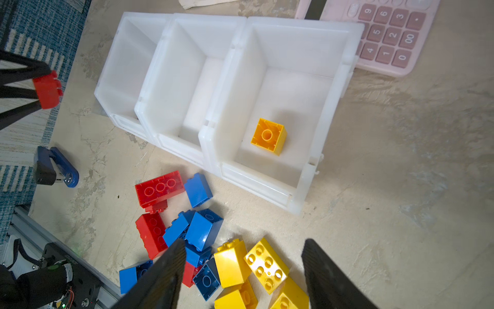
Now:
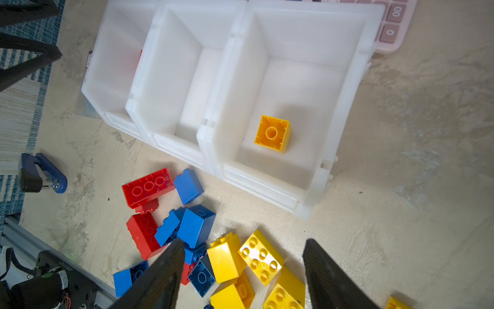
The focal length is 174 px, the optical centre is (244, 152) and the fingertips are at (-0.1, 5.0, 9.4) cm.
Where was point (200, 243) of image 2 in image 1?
[206, 247]
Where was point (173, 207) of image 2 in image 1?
[182, 209]
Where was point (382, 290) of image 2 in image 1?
[385, 307]
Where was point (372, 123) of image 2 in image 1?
[382, 142]
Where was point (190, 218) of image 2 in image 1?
[199, 221]
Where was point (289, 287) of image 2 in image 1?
[294, 297]
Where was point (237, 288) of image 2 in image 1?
[241, 294]
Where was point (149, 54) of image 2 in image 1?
[158, 62]
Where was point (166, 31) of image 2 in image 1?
[174, 42]
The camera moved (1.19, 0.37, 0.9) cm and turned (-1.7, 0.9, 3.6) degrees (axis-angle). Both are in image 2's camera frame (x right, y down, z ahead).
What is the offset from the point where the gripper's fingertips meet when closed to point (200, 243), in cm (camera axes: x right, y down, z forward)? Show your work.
Same point in image 1: (206, 247)
Lens distortion: small
With the camera's turn undone = (206, 247) rotated by (1.7, -0.9, -3.6) degrees = (210, 243)
Shift in x = 210 - 200 = 10 px
Pixels from centre = 210 - 244 = -34 px
Depth = (focal length × move right - pixels from centre × move ahead) / shift = (174 × 1.19 - (-34) × 0.9) / 10 = (207.06 - (-30.6)) / 10 = 237.66 / 10 = 23.8 cm
Right of the camera ≈ -6.1 cm
Down from the camera ≈ 11.7 cm
Offset = (right, down, depth) - fingertips = (-6.1, 11.7, 23.8) - (-0.1, 5.0, 9.4) = (-6.0, 6.7, 14.4) cm
If I closed now, would that point be between the fingertips? no
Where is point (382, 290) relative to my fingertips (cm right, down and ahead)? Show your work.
Same point in image 1: (385, 307)
Lens distortion: small
With the camera's turn undone = (385, 307) rotated by (1.7, -0.9, -3.6) degrees = (386, 287)
Shift in x = 386 - 382 = 4 px, too small to triangulate
Depth ≈ 18.0 cm
Right of the camera ≈ 14.3 cm
Down from the camera ≈ 13.5 cm
Offset = (right, down, depth) - fingertips = (14.3, 13.5, 18.0) - (-0.1, 5.0, 9.4) = (14.4, 8.5, 8.6) cm
If I closed now, would that point be between the fingertips? no
